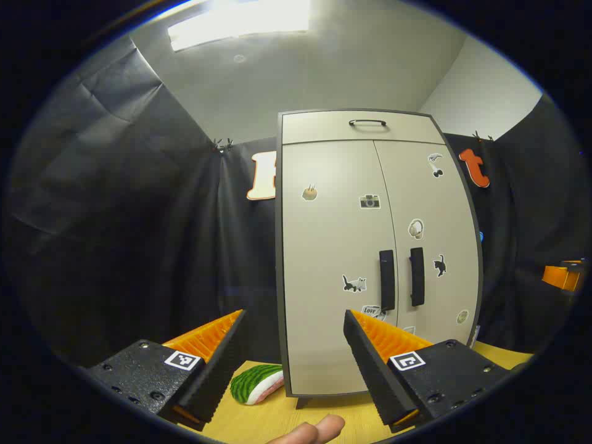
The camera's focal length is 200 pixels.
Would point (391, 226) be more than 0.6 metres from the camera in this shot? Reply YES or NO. NO
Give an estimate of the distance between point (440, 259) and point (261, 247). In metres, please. 0.719
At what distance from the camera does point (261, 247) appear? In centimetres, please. 88.5
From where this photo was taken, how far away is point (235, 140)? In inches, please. 45.0
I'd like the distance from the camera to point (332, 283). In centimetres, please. 38.5
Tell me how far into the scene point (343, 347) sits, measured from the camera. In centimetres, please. 34.0
